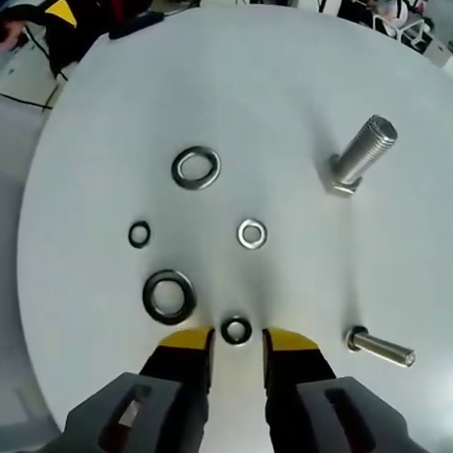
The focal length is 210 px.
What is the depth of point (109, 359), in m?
0.12
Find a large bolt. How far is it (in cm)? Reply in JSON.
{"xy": [375, 138], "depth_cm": 7.9}
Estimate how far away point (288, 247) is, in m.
0.13
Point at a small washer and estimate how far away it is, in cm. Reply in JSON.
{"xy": [246, 224], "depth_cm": 13.4}
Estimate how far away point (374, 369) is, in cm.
11.1
